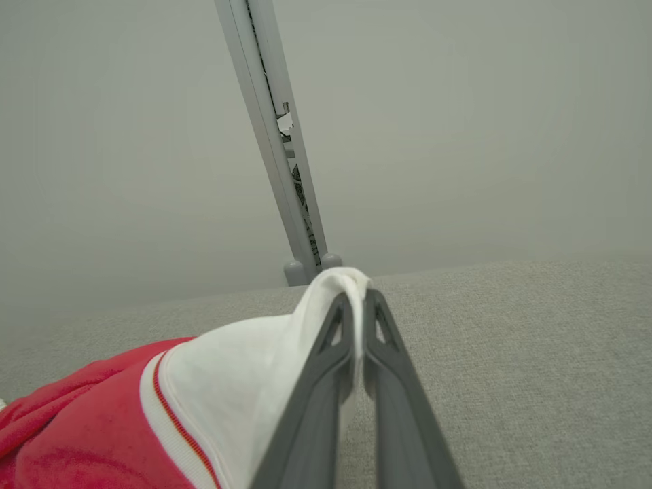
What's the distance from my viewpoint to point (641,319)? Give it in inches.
8.3
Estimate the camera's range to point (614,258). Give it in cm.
28.5
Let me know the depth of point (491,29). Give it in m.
0.397
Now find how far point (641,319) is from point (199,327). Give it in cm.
36.0
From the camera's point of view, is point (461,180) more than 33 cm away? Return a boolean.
true
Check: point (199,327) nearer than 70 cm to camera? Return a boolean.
true
